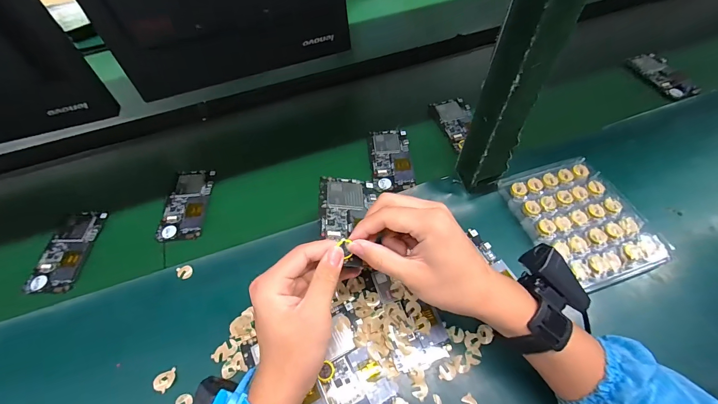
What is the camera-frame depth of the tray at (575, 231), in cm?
42.9
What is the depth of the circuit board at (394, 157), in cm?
52.6
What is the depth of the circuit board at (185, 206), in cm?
50.0
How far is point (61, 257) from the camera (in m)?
0.461
